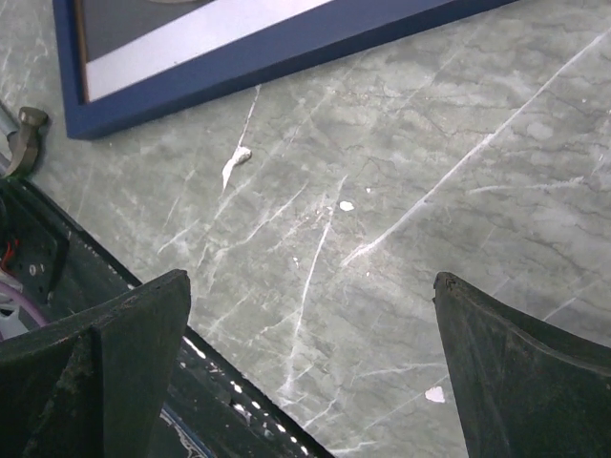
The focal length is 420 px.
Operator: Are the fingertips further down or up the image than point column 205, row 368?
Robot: Up.
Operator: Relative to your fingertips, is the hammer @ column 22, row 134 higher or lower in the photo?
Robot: Higher.
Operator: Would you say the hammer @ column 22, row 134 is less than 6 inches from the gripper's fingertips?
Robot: No.
